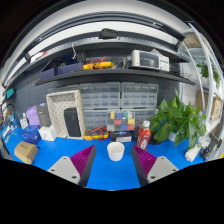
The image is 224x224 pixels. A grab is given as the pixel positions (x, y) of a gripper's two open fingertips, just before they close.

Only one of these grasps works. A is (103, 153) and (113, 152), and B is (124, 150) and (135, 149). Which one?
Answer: A

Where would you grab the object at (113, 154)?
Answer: [[107, 154], [125, 152]]

